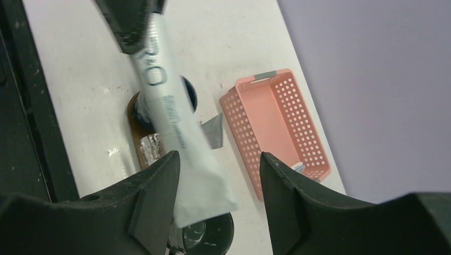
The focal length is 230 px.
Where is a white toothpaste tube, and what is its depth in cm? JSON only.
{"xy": [206, 201], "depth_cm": 17.1}
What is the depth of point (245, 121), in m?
0.505
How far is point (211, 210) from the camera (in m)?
0.174
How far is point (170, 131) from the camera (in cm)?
14.8
